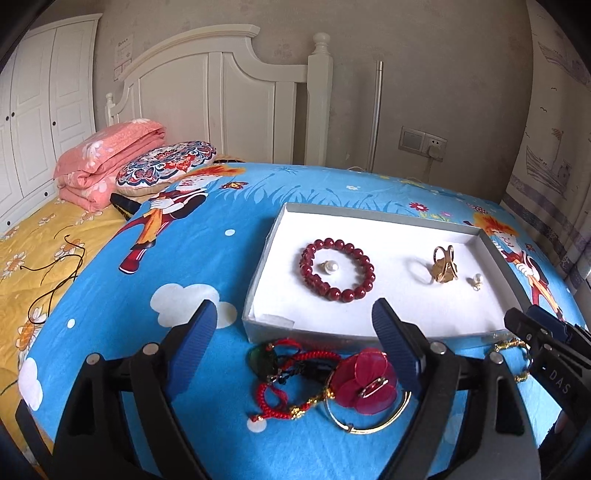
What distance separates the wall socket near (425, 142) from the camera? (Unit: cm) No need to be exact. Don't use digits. sixty-six centimetres
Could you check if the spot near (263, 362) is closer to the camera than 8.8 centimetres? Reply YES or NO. NO
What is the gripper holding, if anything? The gripper doesn't appear to be holding anything.
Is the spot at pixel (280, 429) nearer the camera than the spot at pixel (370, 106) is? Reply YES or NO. YES
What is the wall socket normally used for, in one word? Power
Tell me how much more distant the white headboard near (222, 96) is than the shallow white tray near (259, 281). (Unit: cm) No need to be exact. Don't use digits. fifty-nine centimetres
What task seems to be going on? Jewellery seems to be being sorted between a tray and a pile on the blue cloth.
